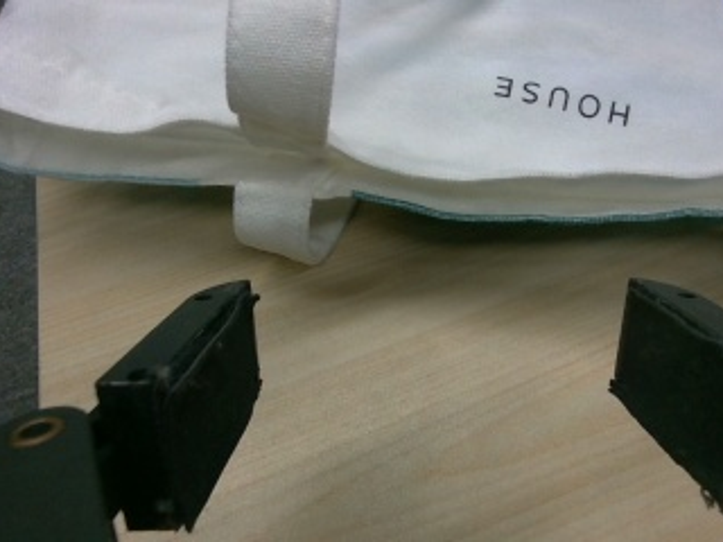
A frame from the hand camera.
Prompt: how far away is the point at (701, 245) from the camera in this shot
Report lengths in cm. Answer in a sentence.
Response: The point at (701, 245) lies at roughly 17.3 cm from the camera.

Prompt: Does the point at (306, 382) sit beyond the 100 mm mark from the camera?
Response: yes

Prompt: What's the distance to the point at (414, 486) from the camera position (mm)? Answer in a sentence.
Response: The point at (414, 486) is at a depth of 134 mm.

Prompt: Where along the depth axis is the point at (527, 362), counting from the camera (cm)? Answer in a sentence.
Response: The z-distance from the camera to the point at (527, 362) is 15.2 cm.

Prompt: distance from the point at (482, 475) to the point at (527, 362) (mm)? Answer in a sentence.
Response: Measured point to point, the point at (482, 475) and the point at (527, 362) are 38 mm apart.

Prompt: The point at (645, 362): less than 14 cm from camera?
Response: yes

